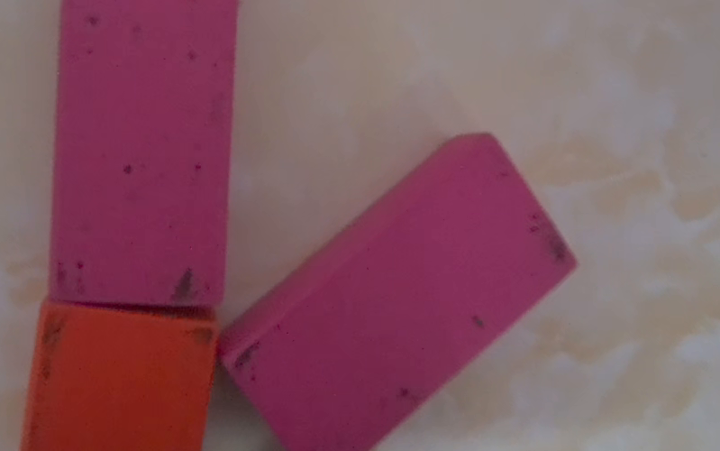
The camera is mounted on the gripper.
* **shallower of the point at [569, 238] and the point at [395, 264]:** The point at [395, 264].
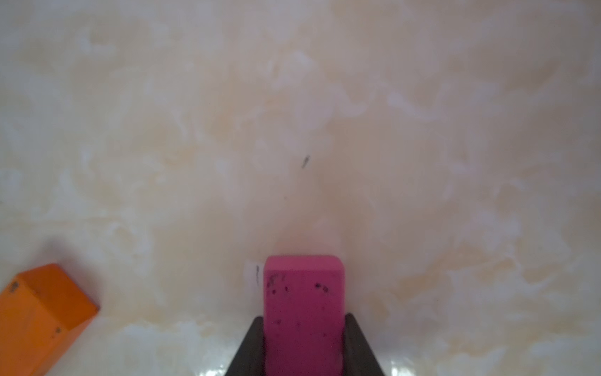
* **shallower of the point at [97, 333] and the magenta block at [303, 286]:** The magenta block at [303, 286].
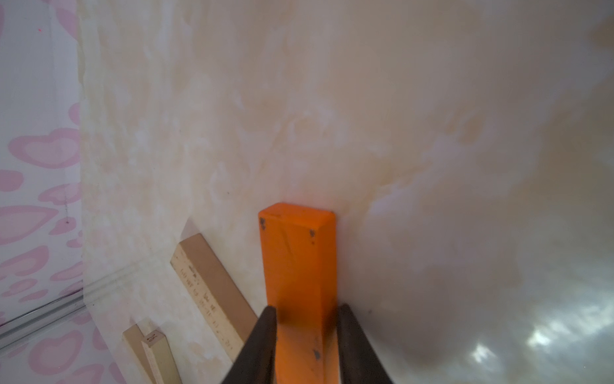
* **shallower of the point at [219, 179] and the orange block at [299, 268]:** The orange block at [299, 268].
